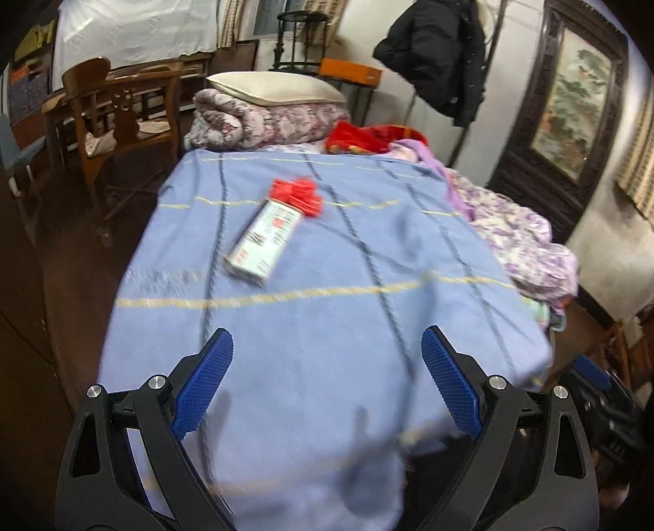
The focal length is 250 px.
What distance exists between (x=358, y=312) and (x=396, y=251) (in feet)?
0.353

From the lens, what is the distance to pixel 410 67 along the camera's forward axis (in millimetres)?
678

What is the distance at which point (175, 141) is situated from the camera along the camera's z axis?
2.565 feet

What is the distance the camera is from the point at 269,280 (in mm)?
232

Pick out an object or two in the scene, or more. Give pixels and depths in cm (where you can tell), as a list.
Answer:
- pillow [278, 92]: 89.1 cm
- dark coat [442, 53]
- crumpled red wrapper [298, 194]: 30.2 cm
- blue bedspread [327, 310]: 21.9 cm
- wooden chair [122, 119]
- white carton [263, 241]: 23.8 cm

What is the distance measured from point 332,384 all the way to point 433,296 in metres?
0.143

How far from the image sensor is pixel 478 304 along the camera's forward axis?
25.4 centimetres

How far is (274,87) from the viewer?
2.918 feet

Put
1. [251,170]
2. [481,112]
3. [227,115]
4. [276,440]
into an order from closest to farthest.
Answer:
[276,440]
[251,170]
[227,115]
[481,112]

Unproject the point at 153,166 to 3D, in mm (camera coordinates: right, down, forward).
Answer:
(-1175, -637, 1318)

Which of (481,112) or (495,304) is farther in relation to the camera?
(481,112)

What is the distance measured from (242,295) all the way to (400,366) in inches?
5.87

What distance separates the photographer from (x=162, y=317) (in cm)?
17.7

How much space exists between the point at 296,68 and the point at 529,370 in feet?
6.573

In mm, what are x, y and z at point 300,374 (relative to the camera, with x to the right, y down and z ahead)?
(-20, 84, 172)

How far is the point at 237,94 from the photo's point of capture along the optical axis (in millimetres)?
823

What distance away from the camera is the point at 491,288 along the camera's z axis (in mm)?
278

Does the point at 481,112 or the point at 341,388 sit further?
the point at 481,112
